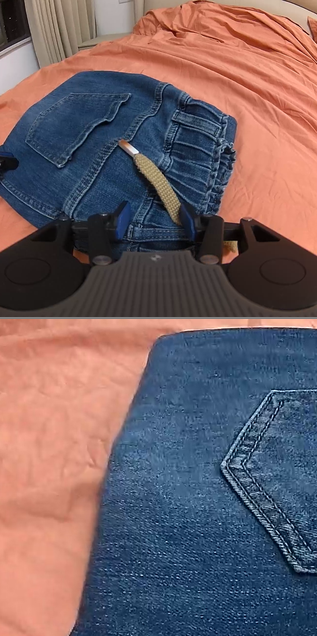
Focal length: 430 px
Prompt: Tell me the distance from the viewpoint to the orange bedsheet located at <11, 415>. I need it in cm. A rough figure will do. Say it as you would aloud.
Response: Twenty-seven centimetres

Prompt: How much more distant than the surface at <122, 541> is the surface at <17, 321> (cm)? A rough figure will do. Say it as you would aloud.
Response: Twenty-six centimetres

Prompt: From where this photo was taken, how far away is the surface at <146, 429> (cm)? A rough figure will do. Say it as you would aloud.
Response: Twenty-one centimetres

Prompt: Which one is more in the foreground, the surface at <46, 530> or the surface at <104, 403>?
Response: The surface at <46, 530>

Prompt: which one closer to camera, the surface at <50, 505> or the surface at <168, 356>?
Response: The surface at <50, 505>

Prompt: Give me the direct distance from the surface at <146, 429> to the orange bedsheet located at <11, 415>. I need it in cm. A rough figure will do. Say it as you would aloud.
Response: Eleven centimetres

